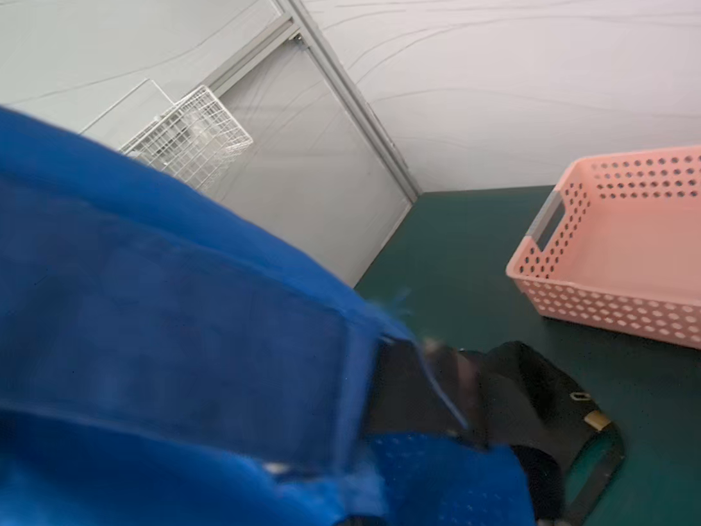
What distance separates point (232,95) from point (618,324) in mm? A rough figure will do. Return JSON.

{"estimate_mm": 673}

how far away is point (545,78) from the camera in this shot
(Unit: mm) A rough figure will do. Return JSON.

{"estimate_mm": 599}

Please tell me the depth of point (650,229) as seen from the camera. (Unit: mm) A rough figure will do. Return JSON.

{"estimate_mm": 498}

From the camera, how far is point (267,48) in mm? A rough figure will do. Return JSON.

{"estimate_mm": 796}

